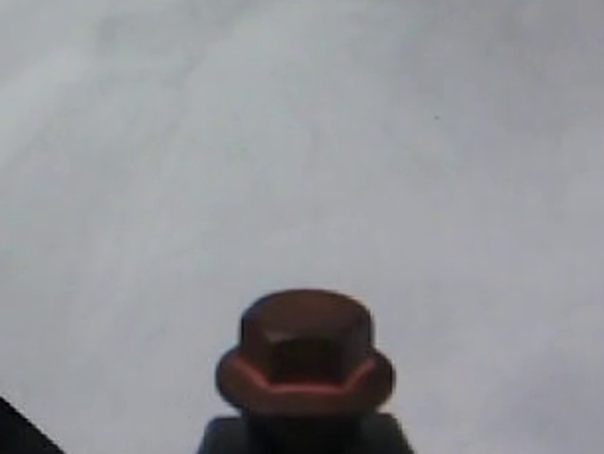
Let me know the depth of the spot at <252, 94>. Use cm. About 41.4 cm from the camera.
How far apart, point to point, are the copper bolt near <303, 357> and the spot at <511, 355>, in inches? Looks like 10.3 in.
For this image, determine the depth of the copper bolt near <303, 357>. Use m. Looks like 0.098 m.
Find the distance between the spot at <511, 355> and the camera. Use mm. Its depth is about 347 mm.
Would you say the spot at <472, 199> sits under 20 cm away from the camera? No.
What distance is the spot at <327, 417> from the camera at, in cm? It's 9.8 cm away.
